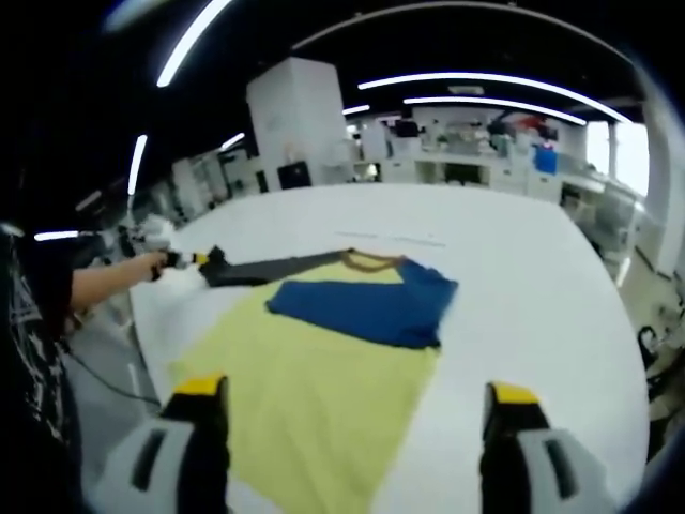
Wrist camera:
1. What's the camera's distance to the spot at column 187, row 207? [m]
About 4.291 m.
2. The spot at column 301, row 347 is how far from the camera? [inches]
Depth: 11.5 in.
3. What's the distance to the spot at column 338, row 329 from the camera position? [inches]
It's 12.1 in away.
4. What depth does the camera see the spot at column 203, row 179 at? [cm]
It's about 445.1 cm away.
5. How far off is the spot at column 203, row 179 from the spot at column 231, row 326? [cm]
~603.0 cm
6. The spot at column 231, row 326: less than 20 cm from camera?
No.
